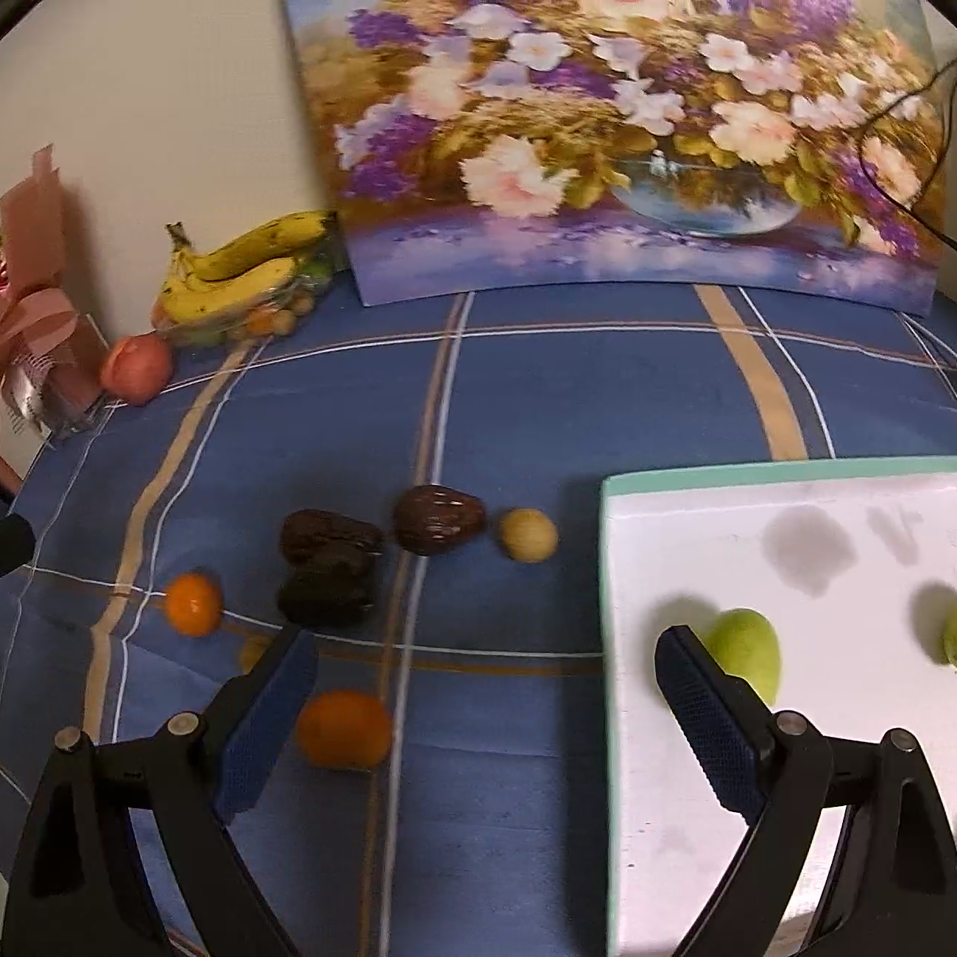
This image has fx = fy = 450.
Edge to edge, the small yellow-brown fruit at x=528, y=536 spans 3 centimetres.
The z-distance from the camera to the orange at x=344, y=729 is 15 centimetres.
